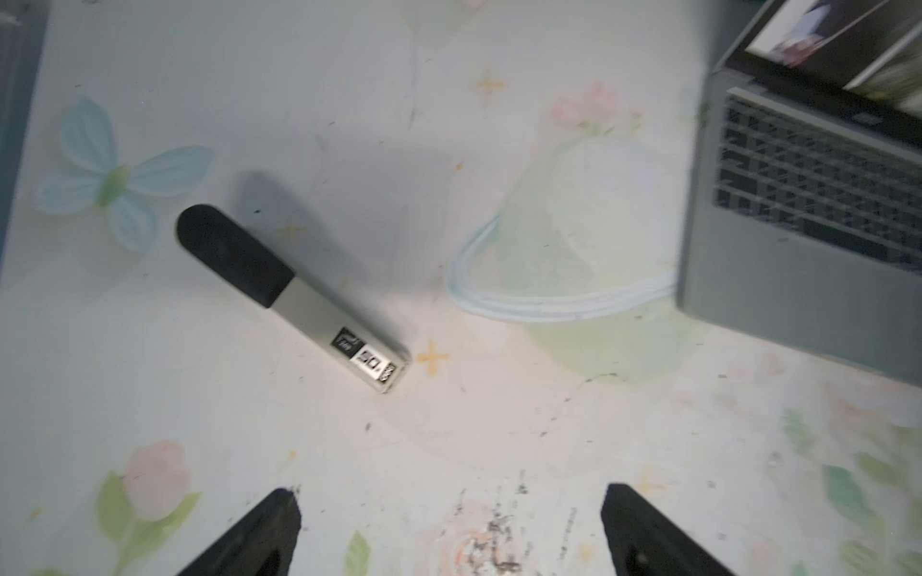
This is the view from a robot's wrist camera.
Give the horizontal offset in the image from the fingertips to the silver-grey laptop. (Unit: cm) 29.5 cm to the right.
The silver-grey laptop: still ahead of the fingertips after they advance 36 cm in the direction they face? (yes/no) No.
